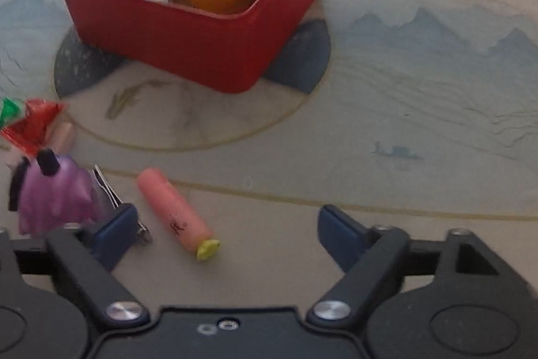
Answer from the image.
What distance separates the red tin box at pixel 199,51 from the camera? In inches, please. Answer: 9 in
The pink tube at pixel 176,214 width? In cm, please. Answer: 2 cm
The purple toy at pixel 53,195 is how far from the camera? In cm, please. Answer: 15 cm
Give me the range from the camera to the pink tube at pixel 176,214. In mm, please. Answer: 178 mm
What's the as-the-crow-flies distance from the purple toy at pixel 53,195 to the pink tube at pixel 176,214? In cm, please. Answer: 6 cm
